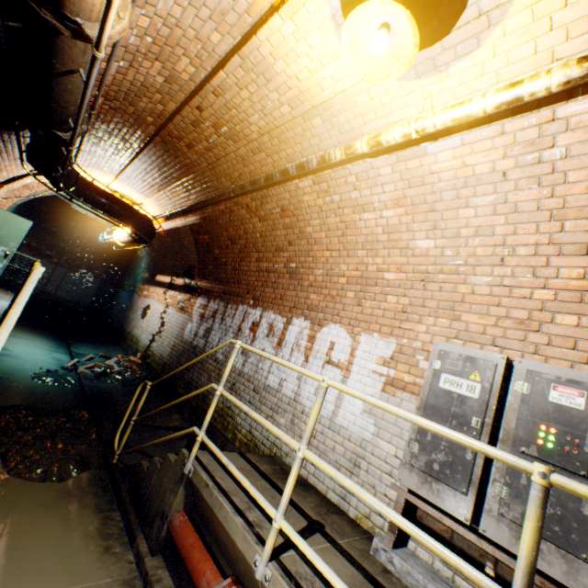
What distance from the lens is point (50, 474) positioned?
342 cm

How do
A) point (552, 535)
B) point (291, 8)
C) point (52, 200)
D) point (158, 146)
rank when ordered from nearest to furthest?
1. point (552, 535)
2. point (291, 8)
3. point (158, 146)
4. point (52, 200)

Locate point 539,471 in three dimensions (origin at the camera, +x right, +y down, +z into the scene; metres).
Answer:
(1.03, 0.74, 1.23)

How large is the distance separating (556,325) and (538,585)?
1847mm

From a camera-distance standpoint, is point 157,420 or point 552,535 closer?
point 552,535

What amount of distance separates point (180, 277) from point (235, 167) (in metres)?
4.88

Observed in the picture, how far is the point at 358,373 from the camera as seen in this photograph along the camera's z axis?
11.8 ft

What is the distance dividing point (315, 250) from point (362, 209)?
1.05 m

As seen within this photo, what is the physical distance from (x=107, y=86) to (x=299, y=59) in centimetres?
266

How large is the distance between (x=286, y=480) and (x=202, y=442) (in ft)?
6.89

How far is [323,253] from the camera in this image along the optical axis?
14.3 feet

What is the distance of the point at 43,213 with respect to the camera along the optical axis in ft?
43.0

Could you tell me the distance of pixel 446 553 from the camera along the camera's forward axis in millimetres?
1339

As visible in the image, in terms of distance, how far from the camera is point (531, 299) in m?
2.54

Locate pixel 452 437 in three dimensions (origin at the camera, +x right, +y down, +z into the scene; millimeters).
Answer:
(807, 732, 1497)

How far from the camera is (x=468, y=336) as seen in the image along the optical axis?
286cm

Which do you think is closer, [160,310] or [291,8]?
[291,8]

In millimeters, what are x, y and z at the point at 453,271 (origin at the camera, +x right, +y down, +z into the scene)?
(1634, -231, 3014)

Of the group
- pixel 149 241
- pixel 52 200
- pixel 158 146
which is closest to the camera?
pixel 158 146

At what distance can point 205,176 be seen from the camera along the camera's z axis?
557cm

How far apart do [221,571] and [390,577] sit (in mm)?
1325

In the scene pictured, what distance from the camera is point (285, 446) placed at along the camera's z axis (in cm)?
393
